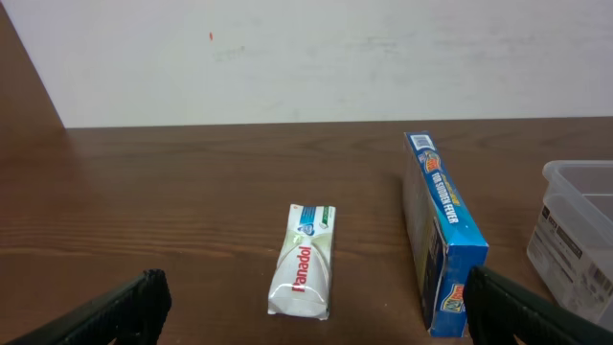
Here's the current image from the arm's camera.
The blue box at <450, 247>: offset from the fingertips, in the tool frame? right: 8.9 cm, then down: 5.4 cm, then forward: 8.2 cm
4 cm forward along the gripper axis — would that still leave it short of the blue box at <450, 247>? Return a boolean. true
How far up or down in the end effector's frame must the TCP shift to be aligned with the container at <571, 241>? down: 7.9 cm
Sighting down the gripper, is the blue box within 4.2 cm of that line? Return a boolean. false
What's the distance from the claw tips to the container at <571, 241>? approx. 24.7 cm
